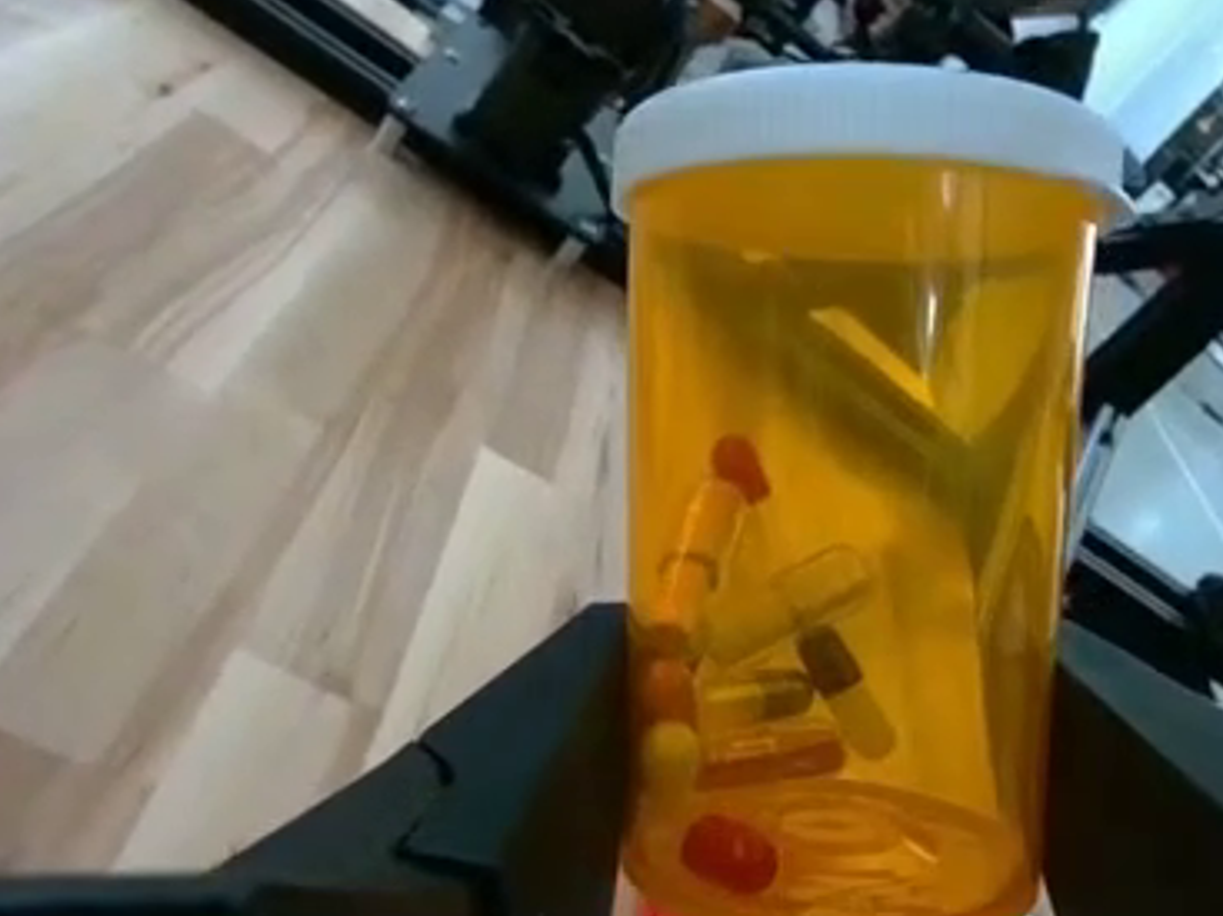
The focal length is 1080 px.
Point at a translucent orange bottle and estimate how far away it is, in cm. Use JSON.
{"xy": [868, 204], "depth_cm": 8.2}
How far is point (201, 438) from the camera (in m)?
0.33
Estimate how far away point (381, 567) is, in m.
0.34
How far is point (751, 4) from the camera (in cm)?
173.5
